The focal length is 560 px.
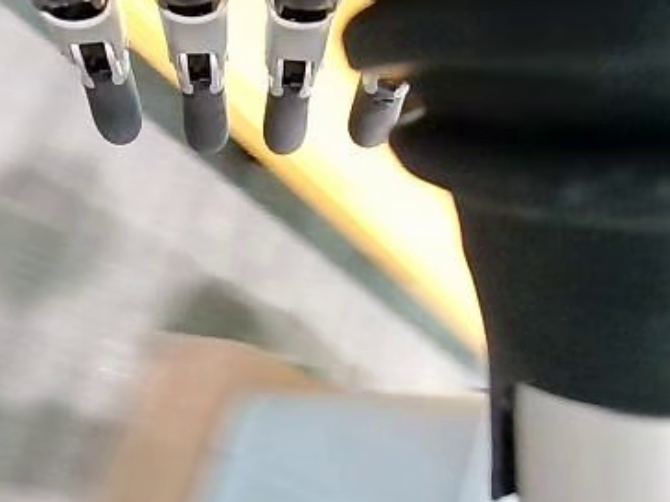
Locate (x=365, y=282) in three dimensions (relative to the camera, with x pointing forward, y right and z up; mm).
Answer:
(929, 47, -50)

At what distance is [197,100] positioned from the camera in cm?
15.6

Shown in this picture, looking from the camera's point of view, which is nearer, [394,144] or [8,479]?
[394,144]

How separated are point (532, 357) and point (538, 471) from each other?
0.051 feet

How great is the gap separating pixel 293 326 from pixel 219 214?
205 mm

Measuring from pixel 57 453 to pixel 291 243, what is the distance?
40.2cm

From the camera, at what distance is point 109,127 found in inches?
6.06

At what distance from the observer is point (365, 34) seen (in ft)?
0.225

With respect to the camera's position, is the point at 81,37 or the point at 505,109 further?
the point at 81,37

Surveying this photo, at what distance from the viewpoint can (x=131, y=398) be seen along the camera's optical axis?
1.971ft

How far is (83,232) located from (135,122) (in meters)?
0.463

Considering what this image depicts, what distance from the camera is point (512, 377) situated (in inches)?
2.89

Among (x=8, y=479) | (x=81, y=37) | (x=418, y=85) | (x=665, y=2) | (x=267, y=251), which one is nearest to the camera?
(x=665, y=2)

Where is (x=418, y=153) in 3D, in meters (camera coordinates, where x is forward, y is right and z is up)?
(0.071, 0.010, 0.012)

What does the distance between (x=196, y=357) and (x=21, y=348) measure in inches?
7.71

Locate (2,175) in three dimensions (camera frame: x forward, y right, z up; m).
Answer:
(0.509, -0.328, 0.075)

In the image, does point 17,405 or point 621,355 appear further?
point 17,405

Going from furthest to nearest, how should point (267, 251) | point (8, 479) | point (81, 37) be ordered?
point (267, 251)
point (8, 479)
point (81, 37)

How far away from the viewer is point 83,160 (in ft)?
1.863

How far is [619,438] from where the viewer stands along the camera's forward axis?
6.7cm

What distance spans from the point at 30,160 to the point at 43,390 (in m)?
0.234

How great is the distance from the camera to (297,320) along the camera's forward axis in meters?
0.807

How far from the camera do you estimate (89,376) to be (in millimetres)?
566
